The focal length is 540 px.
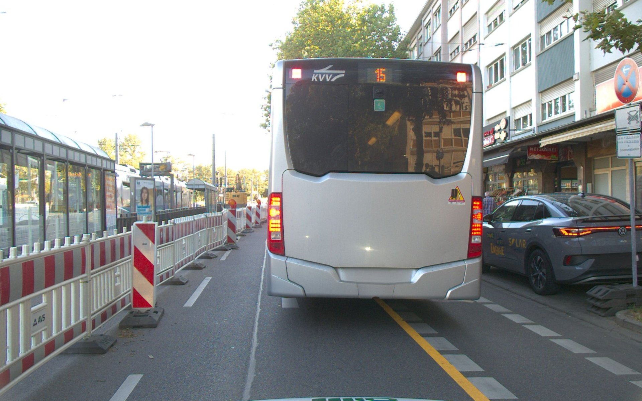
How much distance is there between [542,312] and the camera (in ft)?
25.2

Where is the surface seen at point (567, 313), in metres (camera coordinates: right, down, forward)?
(3.41, 1.56, 7.61)

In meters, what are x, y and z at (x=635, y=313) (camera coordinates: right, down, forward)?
(3.94, 1.42, 6.87)

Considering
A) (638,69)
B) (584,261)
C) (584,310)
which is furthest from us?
(584,261)

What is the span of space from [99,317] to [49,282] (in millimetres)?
1342

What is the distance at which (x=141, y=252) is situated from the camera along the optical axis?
668 cm

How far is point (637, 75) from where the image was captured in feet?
23.6

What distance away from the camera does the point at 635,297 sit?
23.9 feet

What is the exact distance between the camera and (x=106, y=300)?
5991 millimetres

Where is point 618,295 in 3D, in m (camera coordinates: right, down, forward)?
(3.92, 1.26, 7.24)

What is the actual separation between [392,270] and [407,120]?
1.63 m

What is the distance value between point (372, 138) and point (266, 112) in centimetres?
3937

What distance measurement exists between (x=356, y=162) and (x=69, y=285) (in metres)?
3.14

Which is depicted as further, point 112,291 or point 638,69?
point 638,69

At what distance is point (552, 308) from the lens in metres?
7.94

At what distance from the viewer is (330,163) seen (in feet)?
19.9

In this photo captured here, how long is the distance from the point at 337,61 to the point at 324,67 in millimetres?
156

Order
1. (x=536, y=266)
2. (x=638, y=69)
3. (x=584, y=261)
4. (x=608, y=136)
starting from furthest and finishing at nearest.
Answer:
1. (x=608, y=136)
2. (x=536, y=266)
3. (x=584, y=261)
4. (x=638, y=69)

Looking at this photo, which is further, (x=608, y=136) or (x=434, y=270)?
(x=608, y=136)

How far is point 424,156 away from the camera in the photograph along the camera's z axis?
20.0 ft

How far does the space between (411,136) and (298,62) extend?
1.50m

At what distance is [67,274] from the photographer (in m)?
4.95

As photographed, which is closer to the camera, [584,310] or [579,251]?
[584,310]
